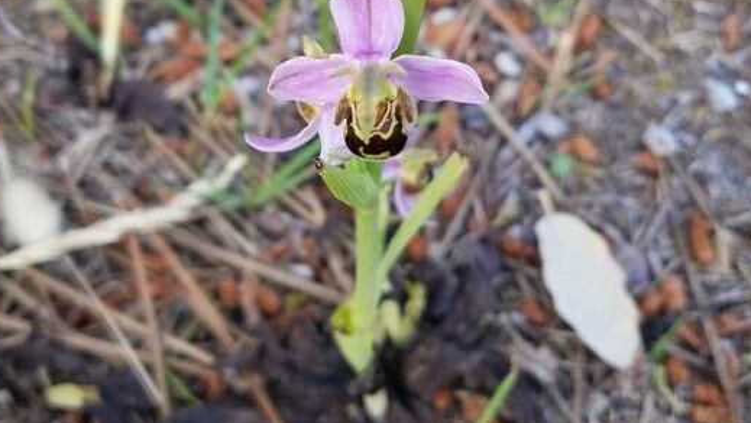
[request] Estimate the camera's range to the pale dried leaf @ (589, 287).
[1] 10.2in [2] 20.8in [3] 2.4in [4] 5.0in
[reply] 1
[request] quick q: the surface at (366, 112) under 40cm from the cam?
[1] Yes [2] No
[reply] 1
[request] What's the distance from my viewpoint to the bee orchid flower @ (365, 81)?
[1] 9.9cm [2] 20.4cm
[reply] 2
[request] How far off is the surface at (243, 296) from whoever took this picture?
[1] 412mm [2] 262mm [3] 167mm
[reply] 2
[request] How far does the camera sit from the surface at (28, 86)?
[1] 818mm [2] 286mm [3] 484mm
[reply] 2
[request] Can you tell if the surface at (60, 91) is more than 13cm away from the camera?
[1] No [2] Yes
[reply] 2
